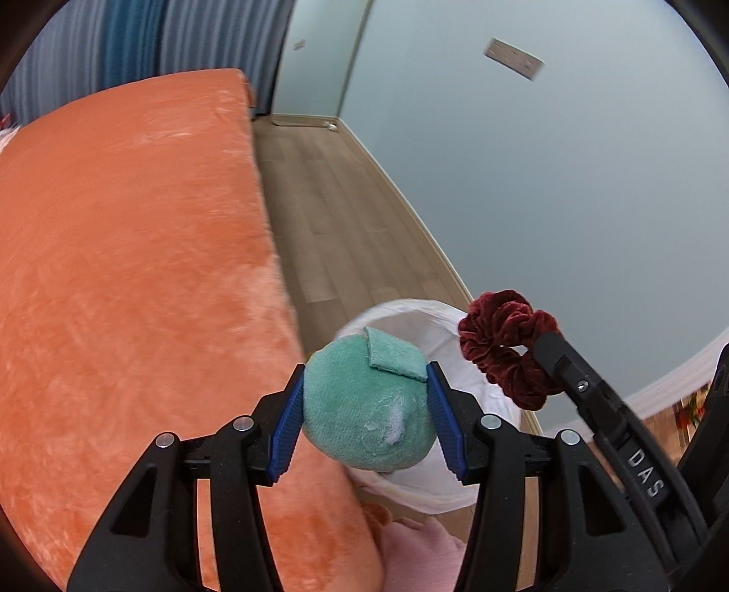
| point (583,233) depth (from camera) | 63.0 centimetres |
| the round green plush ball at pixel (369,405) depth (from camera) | 10.0 centimetres |
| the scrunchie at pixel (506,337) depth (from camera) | 15.1 centimetres |
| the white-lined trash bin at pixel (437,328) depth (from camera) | 38.1 centimetres |
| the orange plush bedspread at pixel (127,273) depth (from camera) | 27.2 centimetres |
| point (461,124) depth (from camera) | 92.5 centimetres |
